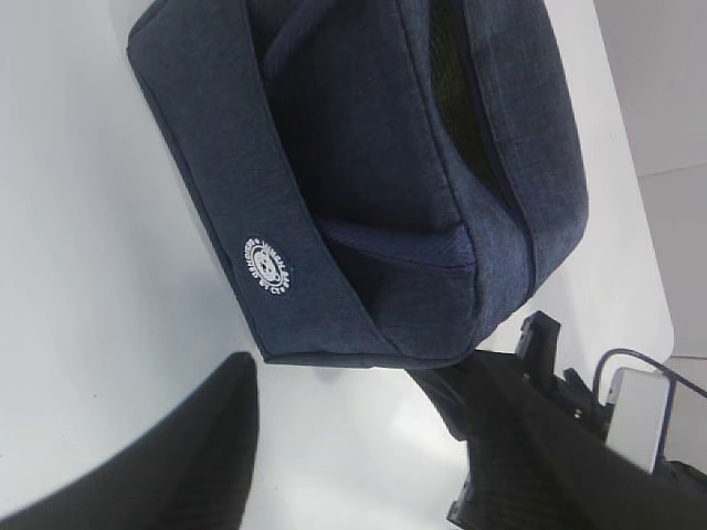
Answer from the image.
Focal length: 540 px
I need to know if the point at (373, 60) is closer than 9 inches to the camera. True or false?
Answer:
true
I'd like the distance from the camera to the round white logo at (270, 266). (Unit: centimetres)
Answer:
Approximately 25.9 centimetres.
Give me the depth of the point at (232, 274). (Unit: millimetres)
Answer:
Around 304 millimetres.
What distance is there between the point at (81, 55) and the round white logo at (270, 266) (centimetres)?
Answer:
It's about 14.1 centimetres.
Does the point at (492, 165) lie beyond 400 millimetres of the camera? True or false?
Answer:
false
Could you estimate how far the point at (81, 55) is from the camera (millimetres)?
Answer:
272 millimetres, roughly.
